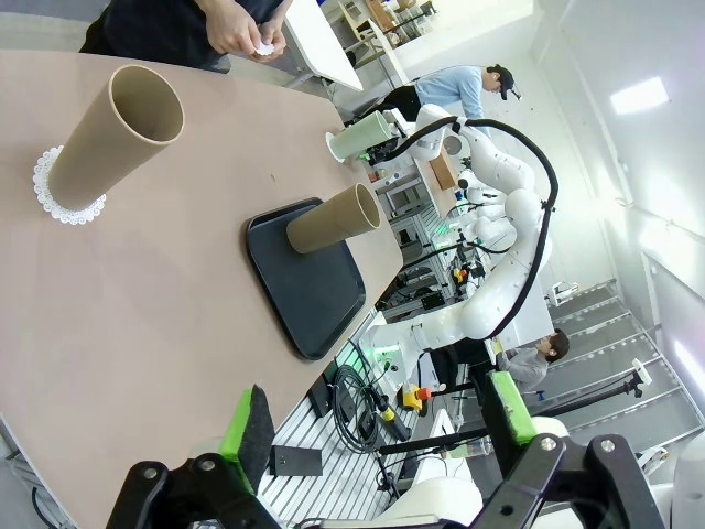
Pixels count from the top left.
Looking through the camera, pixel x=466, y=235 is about 262.3 cm away.
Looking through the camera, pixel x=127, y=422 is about 33.8 cm away.
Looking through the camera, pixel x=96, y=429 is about 30.5 cm away.
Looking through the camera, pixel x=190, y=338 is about 45.5 cm away.
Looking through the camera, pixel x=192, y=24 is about 62.2 cm away.
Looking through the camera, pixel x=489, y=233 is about 261.3 cm away.
